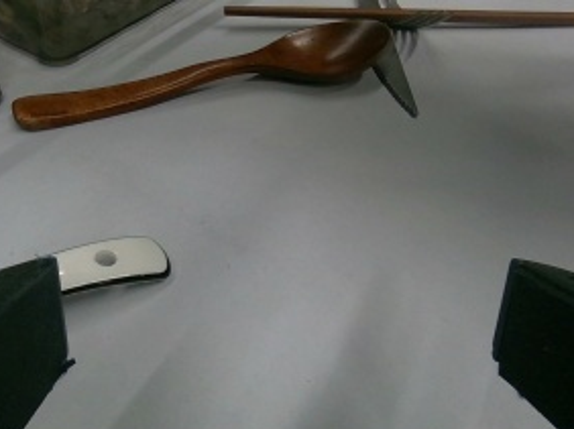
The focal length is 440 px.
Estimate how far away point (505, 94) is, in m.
0.236
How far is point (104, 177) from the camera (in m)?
0.166
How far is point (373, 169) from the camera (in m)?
0.187
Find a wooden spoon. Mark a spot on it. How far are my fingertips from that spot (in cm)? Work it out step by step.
Where the fingertips would meet: at (280, 269), depth ≈ 11.2 cm
Wooden spoon: at (324, 53), depth ≈ 21.1 cm
Forward = object depth − fingertip depth = 21.1 − 11.2 = 9.9 cm
Right of the fingertips ≈ 3.1 cm
Down from the fingertips ≈ -9.8 cm
Total distance = √(forward² + right² + down²) = √(9.9² + 3.1² + (-9.8)²) = 14.3 cm
